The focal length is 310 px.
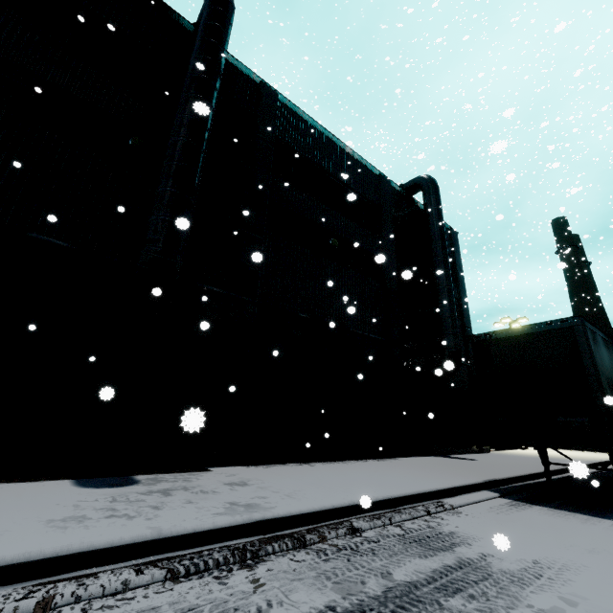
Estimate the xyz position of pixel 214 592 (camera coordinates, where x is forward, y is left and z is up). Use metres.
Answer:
(2.77, 0.84, -2.59)

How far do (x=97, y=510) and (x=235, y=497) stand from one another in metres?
1.95

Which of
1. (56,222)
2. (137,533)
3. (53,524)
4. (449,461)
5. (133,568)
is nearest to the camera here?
(133,568)

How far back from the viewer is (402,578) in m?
3.20

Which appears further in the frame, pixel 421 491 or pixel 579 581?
pixel 421 491

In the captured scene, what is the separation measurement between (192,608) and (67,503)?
3047 mm

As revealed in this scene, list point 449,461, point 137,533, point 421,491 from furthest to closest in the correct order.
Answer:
point 449,461 → point 421,491 → point 137,533

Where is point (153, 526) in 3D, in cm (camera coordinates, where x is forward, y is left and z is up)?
(347, 173, -249)

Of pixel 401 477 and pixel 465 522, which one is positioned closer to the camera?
pixel 465 522

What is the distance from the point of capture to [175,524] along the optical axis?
3543 mm

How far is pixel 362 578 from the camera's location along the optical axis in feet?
10.3

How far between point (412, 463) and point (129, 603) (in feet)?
34.6

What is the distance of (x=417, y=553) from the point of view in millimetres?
3865

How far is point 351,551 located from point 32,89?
12101 millimetres

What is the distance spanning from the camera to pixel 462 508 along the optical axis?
6191 millimetres

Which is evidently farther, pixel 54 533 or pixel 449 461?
pixel 449 461

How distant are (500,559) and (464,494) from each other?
12.2ft

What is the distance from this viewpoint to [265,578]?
3064 millimetres

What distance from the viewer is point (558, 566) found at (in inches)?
144

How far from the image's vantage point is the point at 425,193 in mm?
18281

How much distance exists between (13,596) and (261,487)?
3988 mm

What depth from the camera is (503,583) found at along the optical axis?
318 cm

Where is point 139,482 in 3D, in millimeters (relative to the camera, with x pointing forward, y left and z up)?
(5914, 3225, -3391)
